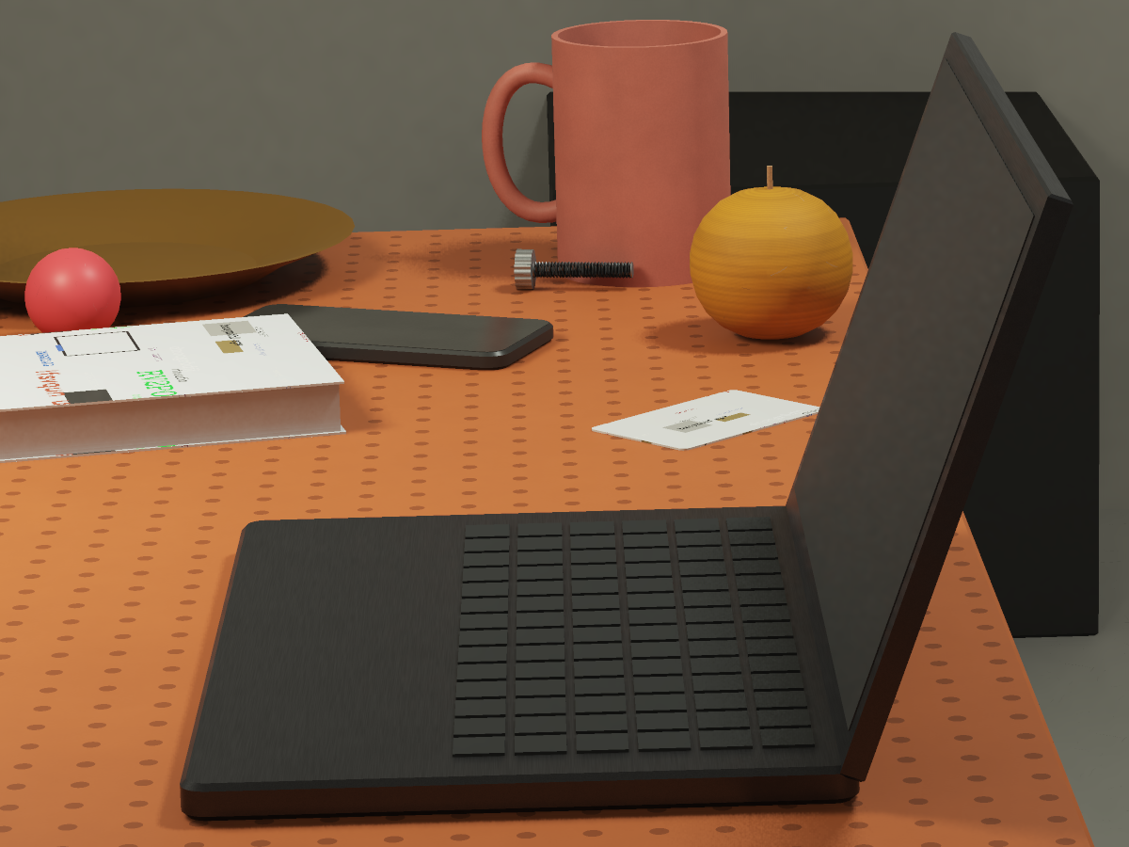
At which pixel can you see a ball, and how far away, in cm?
[72,292], 192.6 cm

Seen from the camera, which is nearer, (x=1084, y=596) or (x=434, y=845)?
(x=434, y=845)

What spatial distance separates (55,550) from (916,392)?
38.3 cm

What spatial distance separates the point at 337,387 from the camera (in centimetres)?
177.3

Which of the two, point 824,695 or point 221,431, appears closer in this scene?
point 824,695

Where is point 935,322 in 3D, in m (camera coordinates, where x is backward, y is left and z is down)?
(-1.396, -0.119, -0.032)

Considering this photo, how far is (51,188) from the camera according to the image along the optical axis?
5.13 meters

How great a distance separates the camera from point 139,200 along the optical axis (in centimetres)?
217.7

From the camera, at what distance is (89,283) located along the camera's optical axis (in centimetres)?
192.9

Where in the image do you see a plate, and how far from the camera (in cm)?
(166, 238), 214.7 cm

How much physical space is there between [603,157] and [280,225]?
0.19 m

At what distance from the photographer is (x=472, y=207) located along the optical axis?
506.0 cm

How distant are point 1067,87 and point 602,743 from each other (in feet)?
11.99

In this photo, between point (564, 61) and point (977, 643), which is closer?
point (977, 643)

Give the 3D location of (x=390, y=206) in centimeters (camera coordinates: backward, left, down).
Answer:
(-507.5, 20.2, -25.3)

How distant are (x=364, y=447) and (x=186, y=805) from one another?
1.481ft

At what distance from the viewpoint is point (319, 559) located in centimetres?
155.2

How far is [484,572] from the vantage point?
1526mm

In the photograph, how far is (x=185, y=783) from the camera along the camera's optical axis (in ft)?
4.32
